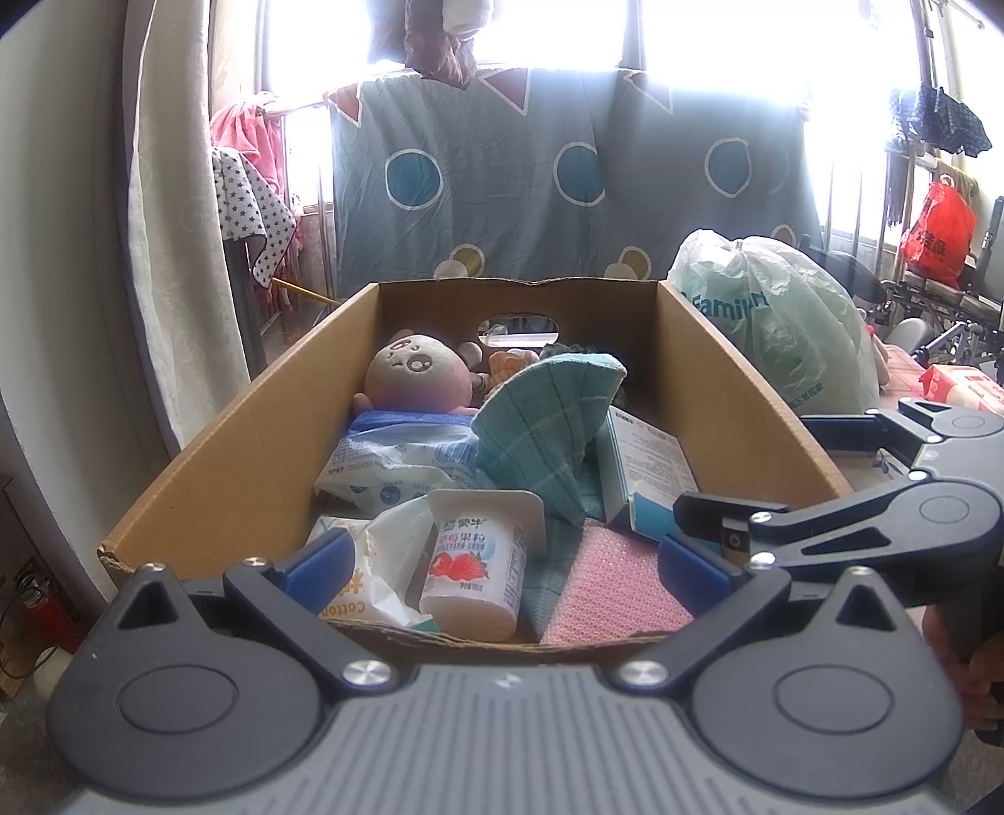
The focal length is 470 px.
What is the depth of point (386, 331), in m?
0.440
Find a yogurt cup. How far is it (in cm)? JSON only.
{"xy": [486, 530], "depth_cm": 22.2}
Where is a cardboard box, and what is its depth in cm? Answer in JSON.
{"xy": [235, 496], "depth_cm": 19.7}
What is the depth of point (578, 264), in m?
1.506
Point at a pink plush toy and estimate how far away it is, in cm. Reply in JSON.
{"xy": [416, 375], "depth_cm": 35.3}
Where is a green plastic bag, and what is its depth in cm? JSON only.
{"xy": [792, 321], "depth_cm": 33.7}
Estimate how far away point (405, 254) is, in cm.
154.7
